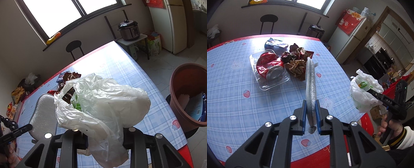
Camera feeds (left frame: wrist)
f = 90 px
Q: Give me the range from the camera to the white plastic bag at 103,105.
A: 8.2 cm.
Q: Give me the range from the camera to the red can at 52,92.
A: 39.7 cm.
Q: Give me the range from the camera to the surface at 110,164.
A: 6.3 cm.
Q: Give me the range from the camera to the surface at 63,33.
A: 113.6 cm.
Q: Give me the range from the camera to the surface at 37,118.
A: 20.4 cm.
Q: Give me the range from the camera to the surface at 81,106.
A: 9.2 cm.
